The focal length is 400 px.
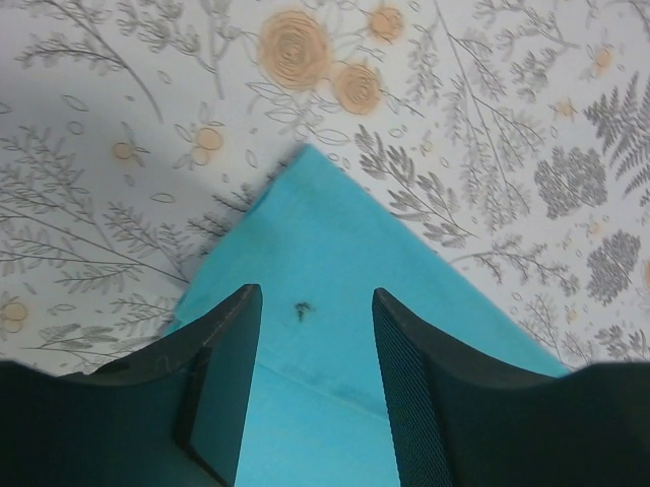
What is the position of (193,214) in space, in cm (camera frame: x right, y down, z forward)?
(-6.6, -1.8, 21.4)

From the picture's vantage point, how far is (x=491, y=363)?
7.8 cm

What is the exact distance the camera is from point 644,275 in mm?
335

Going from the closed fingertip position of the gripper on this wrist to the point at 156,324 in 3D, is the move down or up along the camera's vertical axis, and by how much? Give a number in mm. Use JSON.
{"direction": "down", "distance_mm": 25}

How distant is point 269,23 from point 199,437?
0.651ft

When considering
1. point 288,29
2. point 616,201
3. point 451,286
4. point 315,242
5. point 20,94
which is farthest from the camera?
point 616,201

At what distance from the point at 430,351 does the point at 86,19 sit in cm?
20.5

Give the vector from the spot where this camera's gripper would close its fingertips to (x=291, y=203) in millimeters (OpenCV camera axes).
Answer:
(-13, -43, 77)

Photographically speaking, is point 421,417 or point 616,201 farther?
point 616,201

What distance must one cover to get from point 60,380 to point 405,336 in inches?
2.83

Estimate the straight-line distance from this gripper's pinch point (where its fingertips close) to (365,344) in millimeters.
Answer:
130

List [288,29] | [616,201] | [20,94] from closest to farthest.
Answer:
[20,94], [288,29], [616,201]

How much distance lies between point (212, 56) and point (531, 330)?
294 mm

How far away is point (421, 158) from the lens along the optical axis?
0.812ft

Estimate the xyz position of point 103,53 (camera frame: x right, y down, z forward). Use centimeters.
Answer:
(-10.1, -9.1, 18.5)

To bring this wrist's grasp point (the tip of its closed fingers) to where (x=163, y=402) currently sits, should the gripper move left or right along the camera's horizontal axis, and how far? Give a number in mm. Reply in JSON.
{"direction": "left", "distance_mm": 22}

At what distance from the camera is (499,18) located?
0.242m

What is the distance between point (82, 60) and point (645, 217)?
0.406 meters

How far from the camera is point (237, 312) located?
11.2cm

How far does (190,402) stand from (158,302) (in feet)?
0.527

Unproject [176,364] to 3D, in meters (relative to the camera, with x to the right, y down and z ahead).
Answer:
(-0.027, 0.022, 0.075)

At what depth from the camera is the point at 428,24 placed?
229mm

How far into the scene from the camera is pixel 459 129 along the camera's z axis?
251 mm

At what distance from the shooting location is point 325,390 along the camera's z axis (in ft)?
0.867

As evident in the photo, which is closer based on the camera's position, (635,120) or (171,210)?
(171,210)

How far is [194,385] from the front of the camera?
73 millimetres
